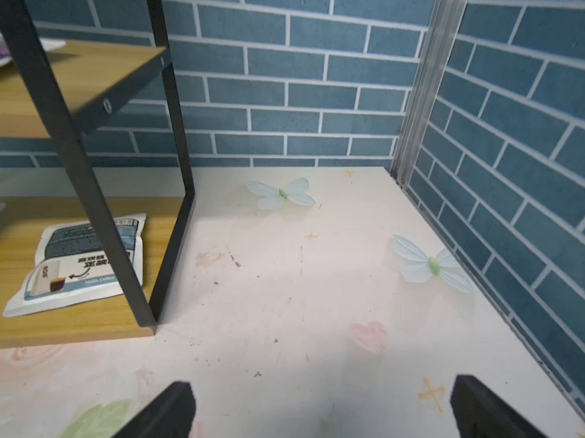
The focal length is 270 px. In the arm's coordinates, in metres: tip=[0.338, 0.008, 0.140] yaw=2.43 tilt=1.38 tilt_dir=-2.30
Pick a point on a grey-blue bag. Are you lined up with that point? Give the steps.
Grey-blue bag: at (80, 263)
Where the gripper would land if lowered vertically: below the picture
Error right in the picture ≈ -0.221 m
Error up in the picture ≈ 0.145 m
Picture right, in the arm's axes = (cos(yaw), sin(yaw)) = (cos(2.43), sin(2.43)) = (-0.757, 0.653)
Picture up, in the arm's axes = (-sin(yaw), cos(yaw)) = (-0.653, -0.757)
Move = error right × picture right + error up × picture up = -0.221 × (-0.757, 0.653) + 0.145 × (-0.653, -0.757) = (0.073, -0.254) m
New position = tip + move = (0.338, 0.008) + (0.073, -0.254) = (0.411, -0.246) m
Distance to move = √(0.073² + (-0.254)²) = 0.264 m
Lined up (within 0.02 m)? 0.264 ≥ 0.02, so no
